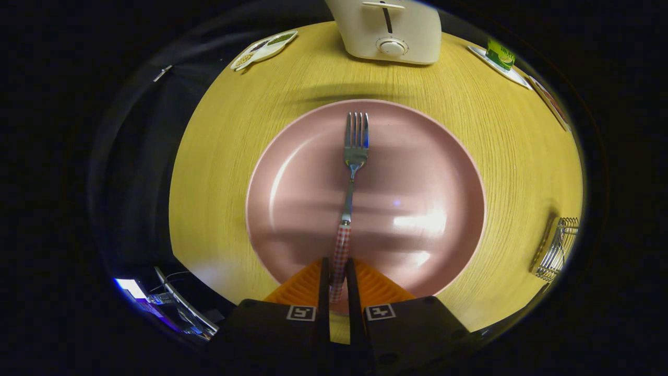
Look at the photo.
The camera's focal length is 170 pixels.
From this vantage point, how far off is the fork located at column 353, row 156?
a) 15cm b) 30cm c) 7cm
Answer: a
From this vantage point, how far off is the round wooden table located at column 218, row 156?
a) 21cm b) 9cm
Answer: a
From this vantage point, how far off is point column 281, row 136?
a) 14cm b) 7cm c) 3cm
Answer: a
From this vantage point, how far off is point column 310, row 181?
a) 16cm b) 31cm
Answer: a
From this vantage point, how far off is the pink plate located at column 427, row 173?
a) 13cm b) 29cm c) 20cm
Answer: a
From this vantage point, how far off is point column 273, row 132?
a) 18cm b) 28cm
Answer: a
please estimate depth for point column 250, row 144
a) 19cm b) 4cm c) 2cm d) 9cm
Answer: a
